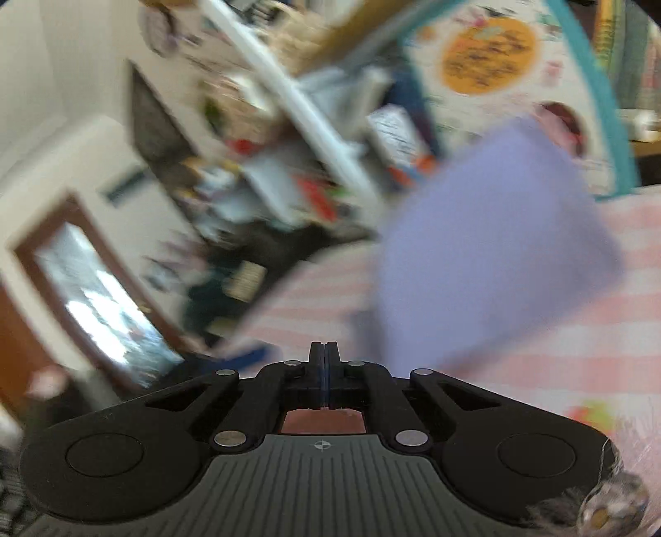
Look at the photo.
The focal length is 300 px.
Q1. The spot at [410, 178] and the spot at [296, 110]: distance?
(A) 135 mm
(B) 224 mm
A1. B

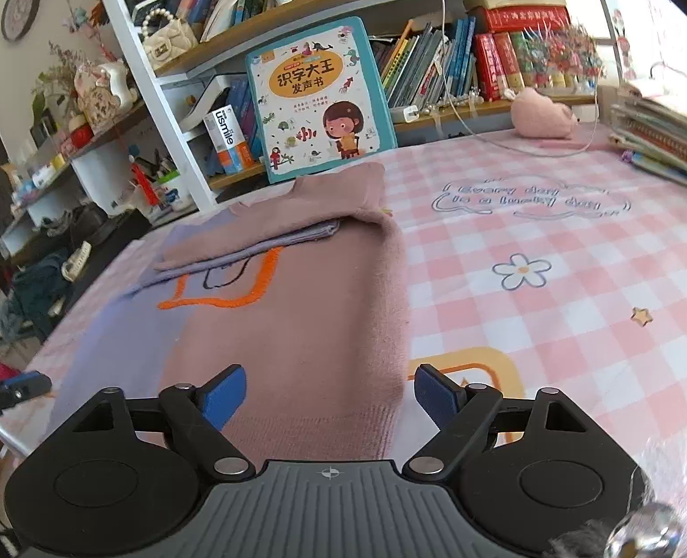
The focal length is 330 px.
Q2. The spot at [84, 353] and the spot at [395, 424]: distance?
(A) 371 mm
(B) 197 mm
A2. A

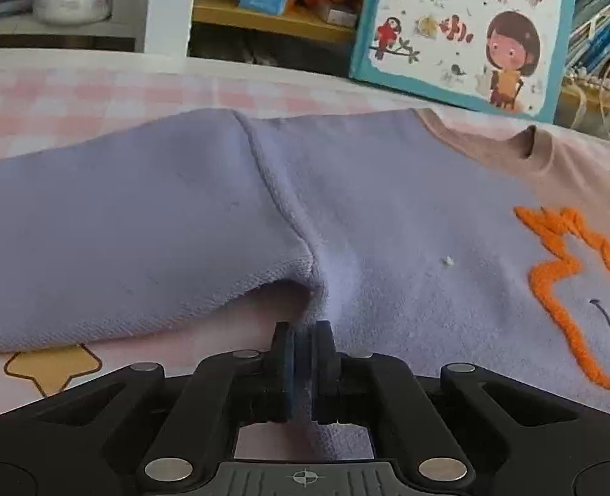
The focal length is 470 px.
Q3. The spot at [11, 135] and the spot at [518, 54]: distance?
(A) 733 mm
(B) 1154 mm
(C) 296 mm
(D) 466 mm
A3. D

